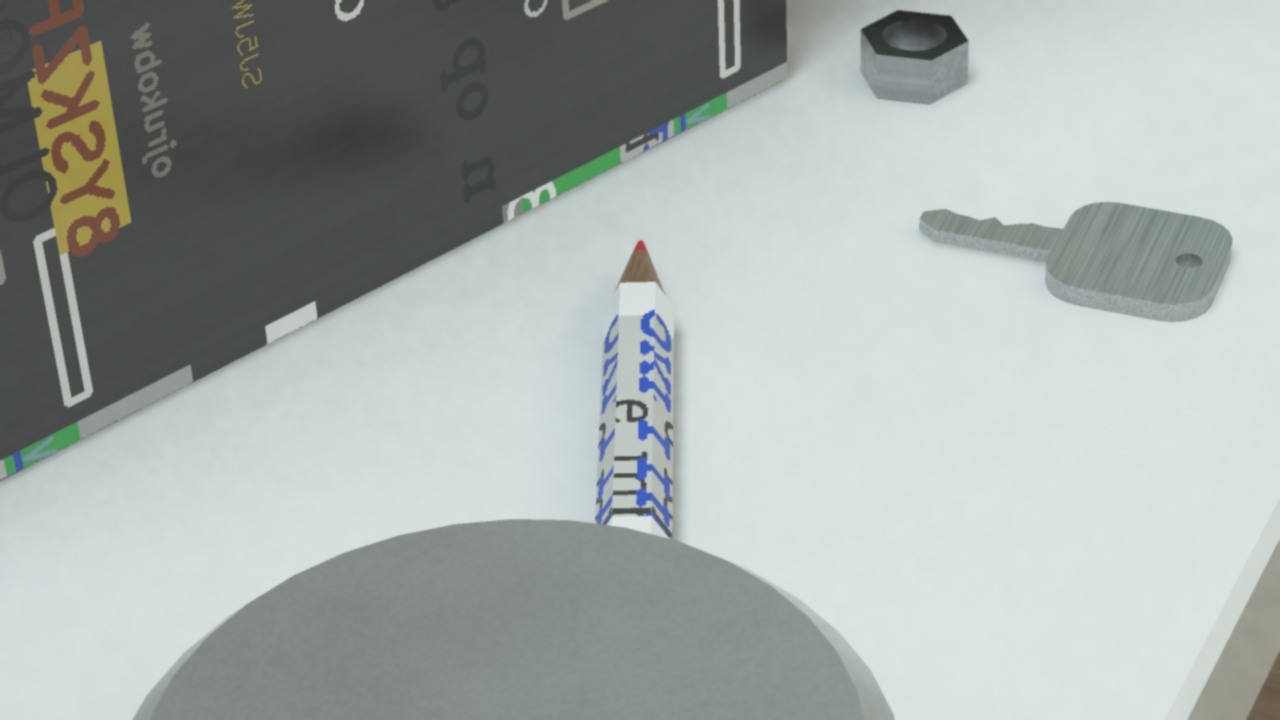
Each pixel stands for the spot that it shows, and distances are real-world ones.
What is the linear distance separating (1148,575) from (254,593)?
0.386 feet

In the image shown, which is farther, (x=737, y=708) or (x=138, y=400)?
(x=138, y=400)

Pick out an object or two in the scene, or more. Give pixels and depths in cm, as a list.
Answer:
- nut (914, 56): 47.2 cm

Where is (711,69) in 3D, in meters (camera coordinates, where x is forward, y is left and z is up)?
(0.469, -0.012, 0.048)

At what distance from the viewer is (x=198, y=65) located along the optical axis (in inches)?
15.50

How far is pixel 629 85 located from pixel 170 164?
8.9 cm

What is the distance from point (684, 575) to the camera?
323 millimetres

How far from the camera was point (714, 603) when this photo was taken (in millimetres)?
318

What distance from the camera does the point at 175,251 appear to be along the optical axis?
1.328 feet

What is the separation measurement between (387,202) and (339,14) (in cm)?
3.4

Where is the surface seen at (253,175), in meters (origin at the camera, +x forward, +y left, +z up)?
(0.409, 0.055, 0.026)

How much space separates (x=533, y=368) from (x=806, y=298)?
1.72 inches

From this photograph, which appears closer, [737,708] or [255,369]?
[737,708]

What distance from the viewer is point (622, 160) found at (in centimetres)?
46.3

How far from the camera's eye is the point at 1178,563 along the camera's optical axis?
1.233ft

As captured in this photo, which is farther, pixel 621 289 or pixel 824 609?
pixel 621 289

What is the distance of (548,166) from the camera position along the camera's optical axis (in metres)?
0.45

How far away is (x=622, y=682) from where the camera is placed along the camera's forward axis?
1.011 feet
